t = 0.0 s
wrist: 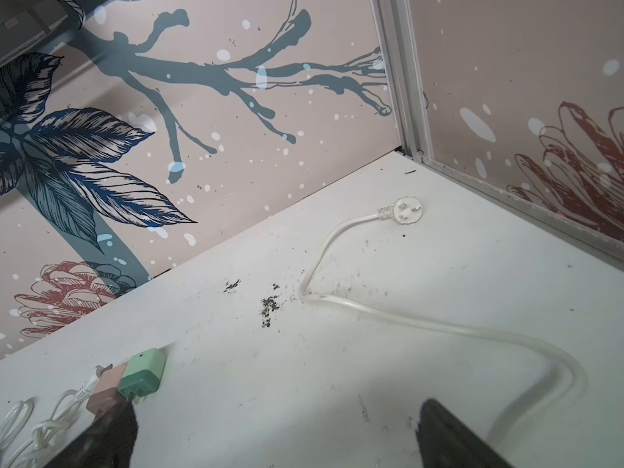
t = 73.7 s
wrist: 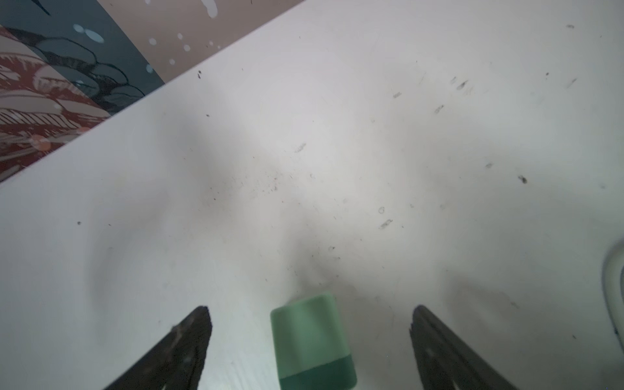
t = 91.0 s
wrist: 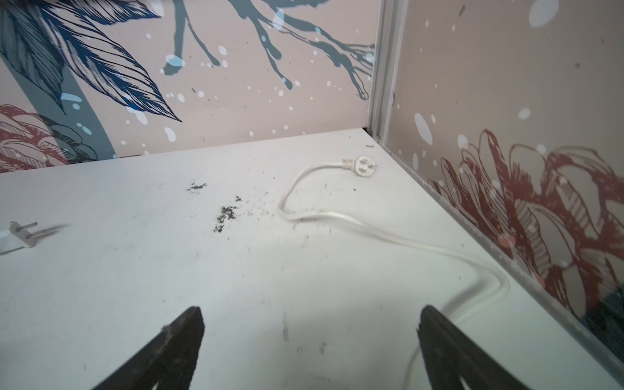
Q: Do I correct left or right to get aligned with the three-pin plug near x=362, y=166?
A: Right
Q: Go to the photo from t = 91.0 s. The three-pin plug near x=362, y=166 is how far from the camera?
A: 343 mm
